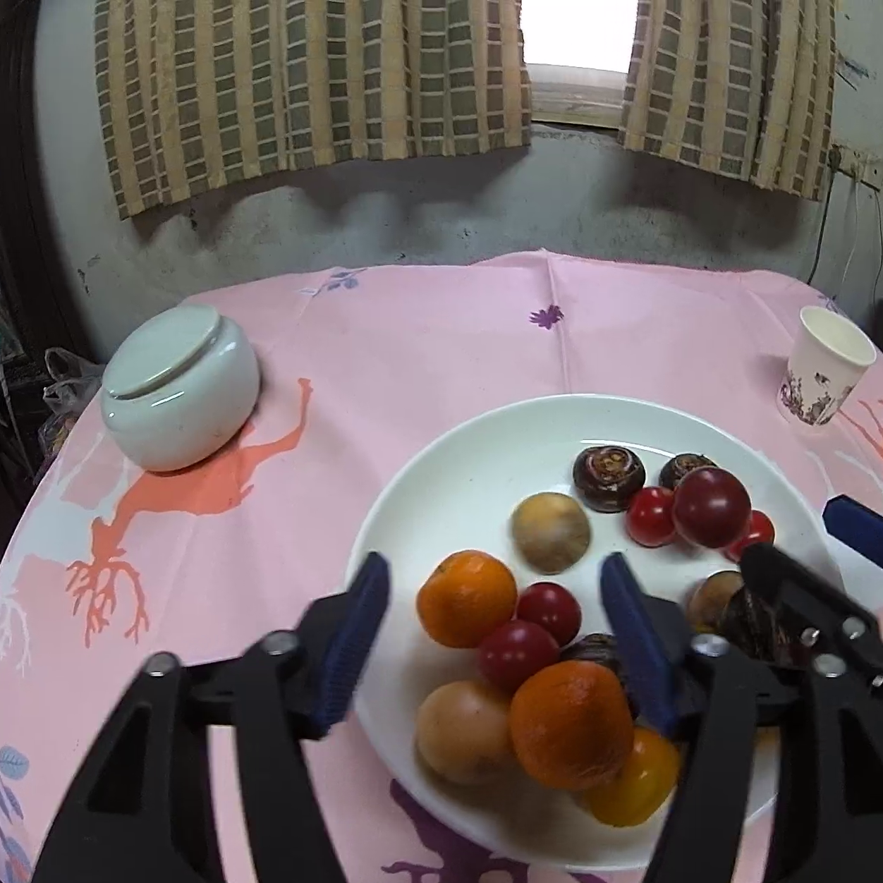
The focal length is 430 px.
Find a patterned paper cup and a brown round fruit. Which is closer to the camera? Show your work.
Patterned paper cup: pixel (825, 376), depth ≈ 24.6 cm
Brown round fruit: pixel (549, 530), depth ≈ 20.8 cm
Compare the depths: 20.8 < 24.6
Closer to the camera: brown round fruit
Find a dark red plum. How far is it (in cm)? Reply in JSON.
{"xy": [712, 506], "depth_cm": 17.9}
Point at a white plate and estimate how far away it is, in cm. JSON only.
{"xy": [423, 479], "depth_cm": 22.9}
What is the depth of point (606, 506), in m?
0.229
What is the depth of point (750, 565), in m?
0.118
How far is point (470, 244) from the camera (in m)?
0.845
